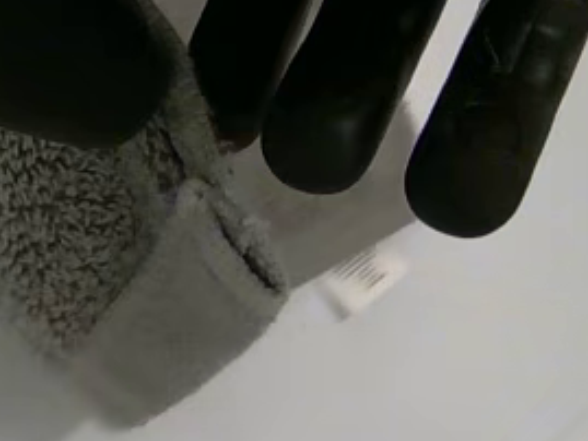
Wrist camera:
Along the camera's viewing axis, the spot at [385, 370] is 38.1 cm out.
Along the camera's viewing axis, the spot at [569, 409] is 47.4 cm out.
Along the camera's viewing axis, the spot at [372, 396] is 37.2 cm out.
